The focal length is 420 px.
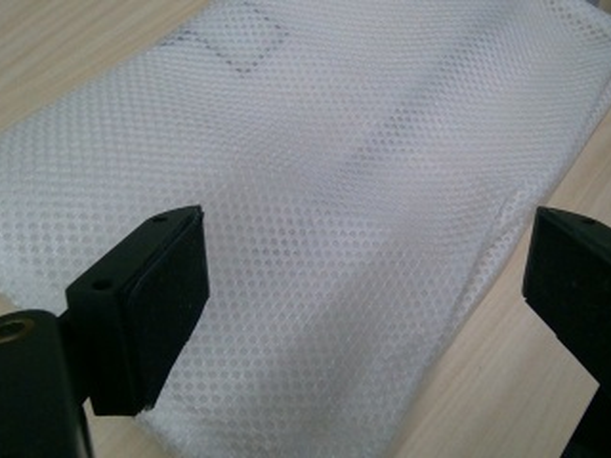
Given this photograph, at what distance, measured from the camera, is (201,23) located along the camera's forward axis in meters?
0.22

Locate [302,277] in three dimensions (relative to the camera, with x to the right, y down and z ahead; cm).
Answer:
(-0.1, 2.1, 18.0)

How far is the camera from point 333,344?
0.563 feet

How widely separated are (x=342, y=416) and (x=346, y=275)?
0.06 meters

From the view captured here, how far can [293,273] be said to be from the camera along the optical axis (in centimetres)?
18.0

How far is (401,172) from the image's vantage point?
197 mm

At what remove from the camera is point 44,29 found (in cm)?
21.7

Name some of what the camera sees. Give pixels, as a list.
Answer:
- mesh [316, 191]

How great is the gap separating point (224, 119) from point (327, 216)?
0.227 feet

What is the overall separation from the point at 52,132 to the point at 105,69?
0.04 metres

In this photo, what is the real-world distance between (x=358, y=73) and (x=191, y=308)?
162mm

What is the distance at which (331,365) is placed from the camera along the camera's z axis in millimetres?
169

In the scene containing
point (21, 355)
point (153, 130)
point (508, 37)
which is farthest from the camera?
point (508, 37)

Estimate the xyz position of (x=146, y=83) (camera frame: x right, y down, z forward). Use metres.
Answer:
(-0.077, -0.071, 0.207)

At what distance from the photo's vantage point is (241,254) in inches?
7.18

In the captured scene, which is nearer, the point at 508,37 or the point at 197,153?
the point at 197,153

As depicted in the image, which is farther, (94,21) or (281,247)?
(94,21)

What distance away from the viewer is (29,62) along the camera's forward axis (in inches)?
8.31
